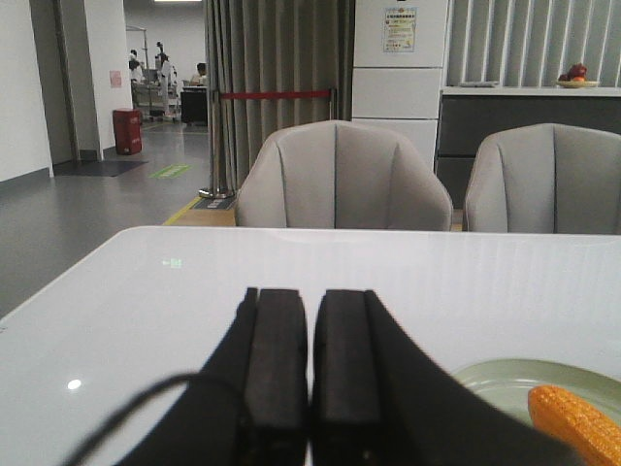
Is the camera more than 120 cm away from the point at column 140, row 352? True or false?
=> False.
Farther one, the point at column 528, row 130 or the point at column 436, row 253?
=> point at column 528, row 130
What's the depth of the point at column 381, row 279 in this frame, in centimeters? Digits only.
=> 69.0
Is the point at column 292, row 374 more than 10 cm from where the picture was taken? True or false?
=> False.
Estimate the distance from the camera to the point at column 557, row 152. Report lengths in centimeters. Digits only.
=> 117.3
